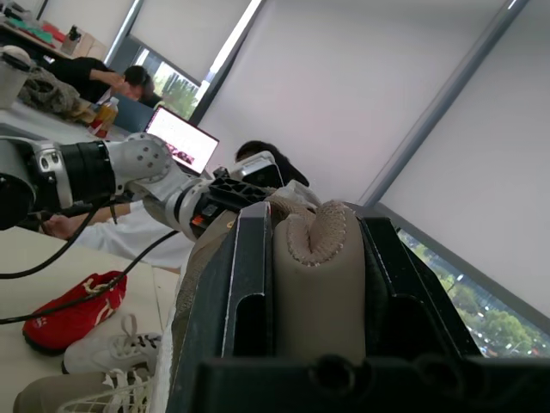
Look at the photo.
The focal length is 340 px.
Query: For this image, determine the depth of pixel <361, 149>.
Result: Somewhere near 118.8 centimeters.
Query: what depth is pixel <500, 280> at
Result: 87.8 centimeters from the camera.
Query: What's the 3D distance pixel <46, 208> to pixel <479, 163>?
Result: About 104.2 centimeters apart.
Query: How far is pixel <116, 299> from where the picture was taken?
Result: 50.8 centimeters or so.
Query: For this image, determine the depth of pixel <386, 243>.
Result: Depth: 7.2 centimeters.
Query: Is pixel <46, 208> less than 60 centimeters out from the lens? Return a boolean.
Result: True
